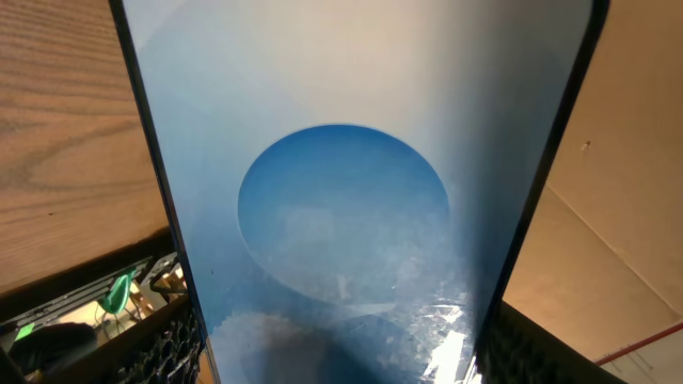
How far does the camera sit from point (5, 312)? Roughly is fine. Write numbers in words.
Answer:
twenty-nine centimetres
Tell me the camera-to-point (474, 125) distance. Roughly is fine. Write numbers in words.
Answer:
six centimetres
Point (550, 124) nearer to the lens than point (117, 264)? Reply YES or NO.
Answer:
YES
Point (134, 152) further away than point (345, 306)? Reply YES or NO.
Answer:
YES
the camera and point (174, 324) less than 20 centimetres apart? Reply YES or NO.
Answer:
YES
